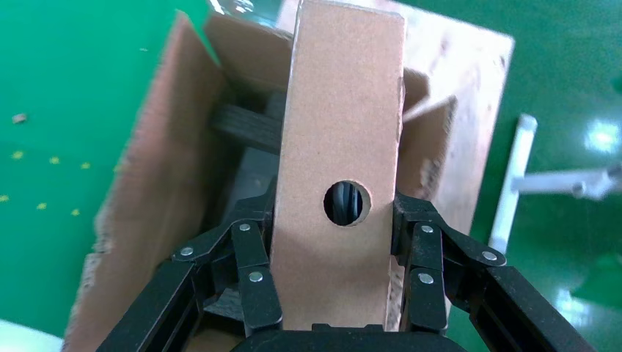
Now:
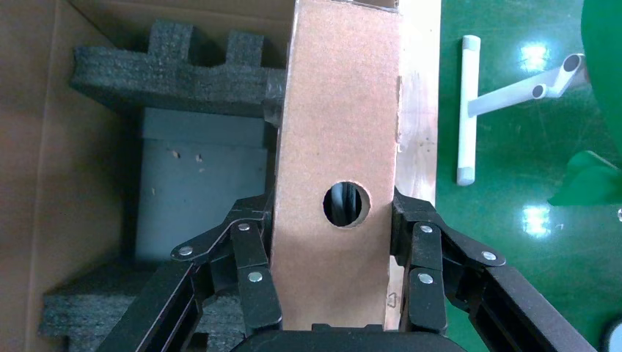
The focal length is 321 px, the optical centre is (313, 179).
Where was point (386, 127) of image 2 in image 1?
moved
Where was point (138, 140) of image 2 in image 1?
[236, 168]
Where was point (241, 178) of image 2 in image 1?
hidden
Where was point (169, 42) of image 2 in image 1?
[280, 109]
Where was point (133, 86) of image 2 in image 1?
[248, 136]
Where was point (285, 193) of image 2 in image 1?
moved
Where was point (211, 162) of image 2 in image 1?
hidden
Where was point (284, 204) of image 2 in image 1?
moved
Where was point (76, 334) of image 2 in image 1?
hidden
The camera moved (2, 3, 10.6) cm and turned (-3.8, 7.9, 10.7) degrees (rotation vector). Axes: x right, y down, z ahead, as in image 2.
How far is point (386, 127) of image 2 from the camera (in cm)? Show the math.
Same point in image 1: it moved, so can't triangulate
Depth by eye: about 13.6 cm
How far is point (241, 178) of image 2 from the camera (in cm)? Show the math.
Same point in image 1: hidden, so can't triangulate
Depth by eye: about 44.1 cm
